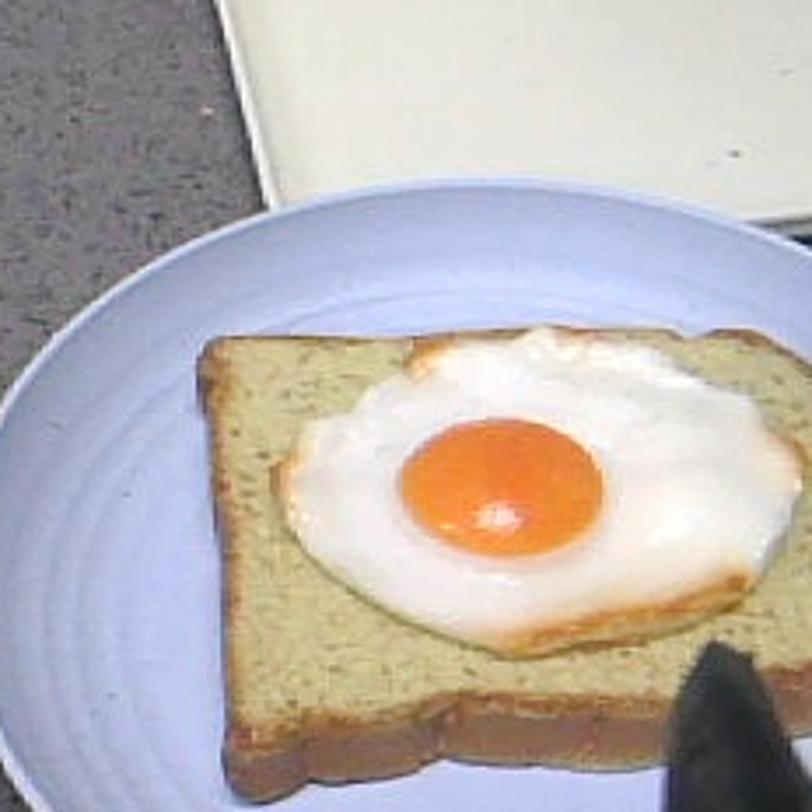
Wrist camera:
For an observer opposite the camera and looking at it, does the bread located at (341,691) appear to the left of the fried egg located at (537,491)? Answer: no
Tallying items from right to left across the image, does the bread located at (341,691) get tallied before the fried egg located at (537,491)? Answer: no
